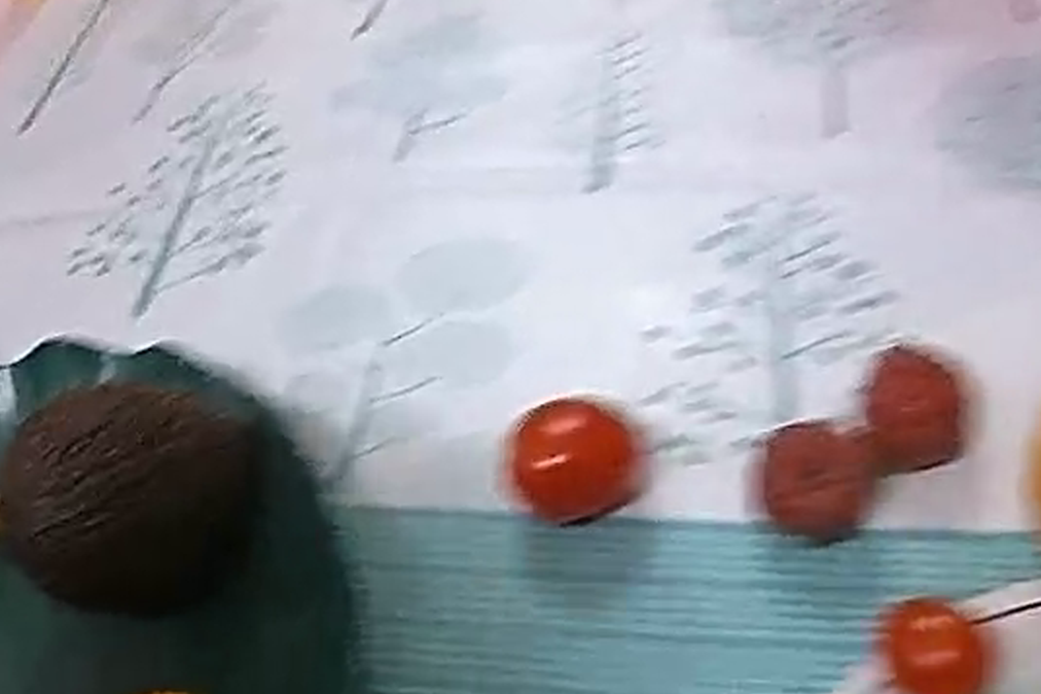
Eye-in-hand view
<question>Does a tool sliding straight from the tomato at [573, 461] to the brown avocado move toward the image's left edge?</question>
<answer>yes</answer>
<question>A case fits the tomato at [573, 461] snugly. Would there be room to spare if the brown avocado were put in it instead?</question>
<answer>no</answer>
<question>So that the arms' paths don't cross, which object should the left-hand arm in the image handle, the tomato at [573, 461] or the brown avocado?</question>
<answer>the brown avocado</answer>
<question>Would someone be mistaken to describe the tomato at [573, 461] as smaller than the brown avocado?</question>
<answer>no</answer>
